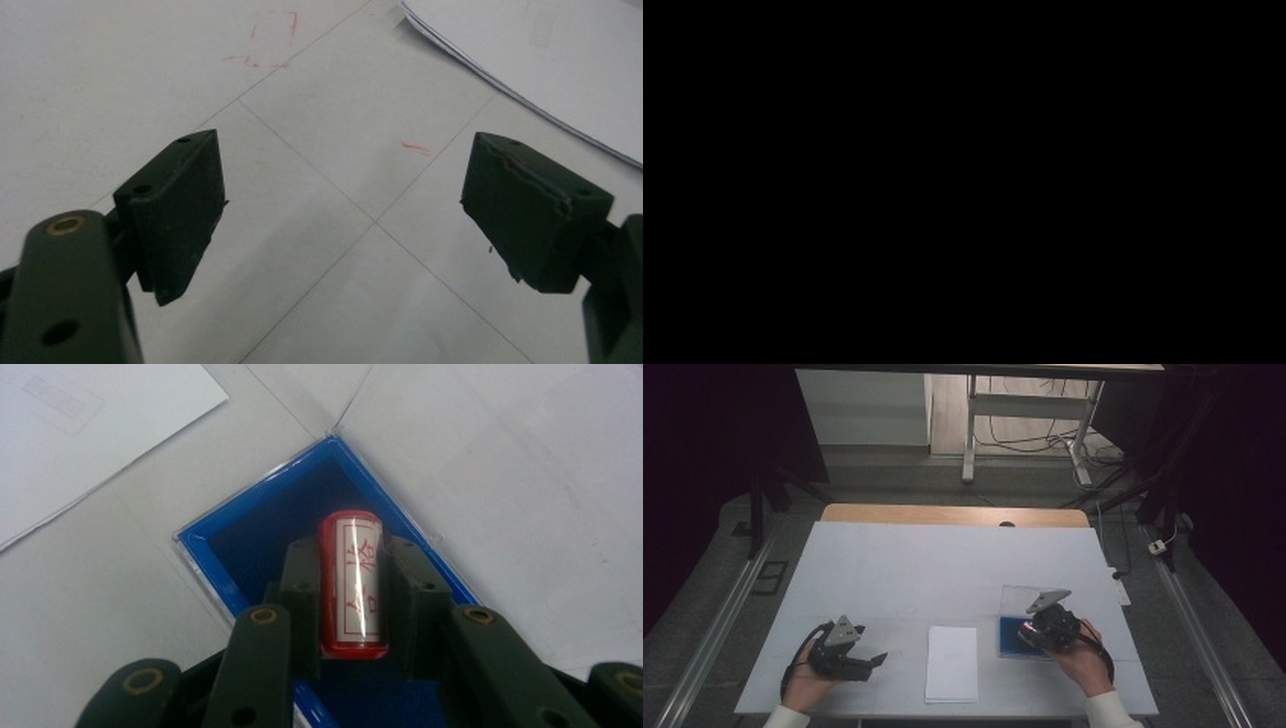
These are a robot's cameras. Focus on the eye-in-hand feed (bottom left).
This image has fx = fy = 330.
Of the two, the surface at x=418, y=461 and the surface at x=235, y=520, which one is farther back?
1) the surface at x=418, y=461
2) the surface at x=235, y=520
1

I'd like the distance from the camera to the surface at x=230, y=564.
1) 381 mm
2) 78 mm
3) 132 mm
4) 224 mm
3

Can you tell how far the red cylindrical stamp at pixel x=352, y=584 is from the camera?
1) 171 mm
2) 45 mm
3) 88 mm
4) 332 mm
3

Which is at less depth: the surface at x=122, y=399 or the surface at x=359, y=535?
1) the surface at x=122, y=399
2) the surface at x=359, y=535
2

